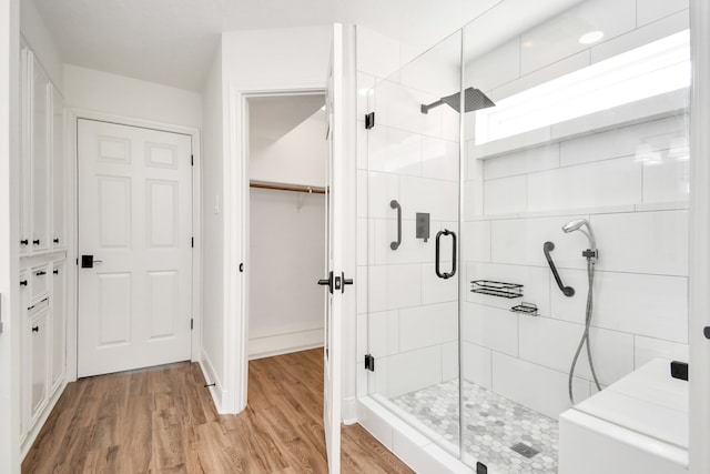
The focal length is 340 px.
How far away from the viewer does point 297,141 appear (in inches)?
140

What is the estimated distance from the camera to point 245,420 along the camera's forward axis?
2.08 m

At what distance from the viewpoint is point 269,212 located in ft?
11.2

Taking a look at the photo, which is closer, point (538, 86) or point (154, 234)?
point (538, 86)

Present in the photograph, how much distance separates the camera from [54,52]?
7.58 feet

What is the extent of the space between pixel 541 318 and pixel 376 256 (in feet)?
3.17

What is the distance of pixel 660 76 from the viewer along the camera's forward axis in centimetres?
133

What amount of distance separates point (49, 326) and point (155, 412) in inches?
33.3

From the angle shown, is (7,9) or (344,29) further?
(344,29)

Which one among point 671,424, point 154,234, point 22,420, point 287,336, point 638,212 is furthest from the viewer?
point 287,336

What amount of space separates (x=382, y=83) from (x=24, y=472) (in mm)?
2724

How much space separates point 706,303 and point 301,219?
316 centimetres

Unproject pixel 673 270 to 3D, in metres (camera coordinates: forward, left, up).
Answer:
(1.30, -1.22, -0.13)

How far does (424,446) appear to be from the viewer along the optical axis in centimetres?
163

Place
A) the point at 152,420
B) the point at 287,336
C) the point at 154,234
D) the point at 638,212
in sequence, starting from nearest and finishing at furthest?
the point at 638,212, the point at 152,420, the point at 154,234, the point at 287,336

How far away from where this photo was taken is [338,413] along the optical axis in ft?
4.65

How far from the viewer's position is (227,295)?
2.17m

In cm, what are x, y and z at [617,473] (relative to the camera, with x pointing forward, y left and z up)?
(89, -69, -62)

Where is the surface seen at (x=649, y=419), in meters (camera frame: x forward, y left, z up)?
(0.96, -0.82, -0.51)

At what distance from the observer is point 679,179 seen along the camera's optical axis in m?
1.22

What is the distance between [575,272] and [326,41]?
1.95m

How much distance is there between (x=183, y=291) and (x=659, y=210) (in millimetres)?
3245

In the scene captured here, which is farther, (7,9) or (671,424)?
(7,9)
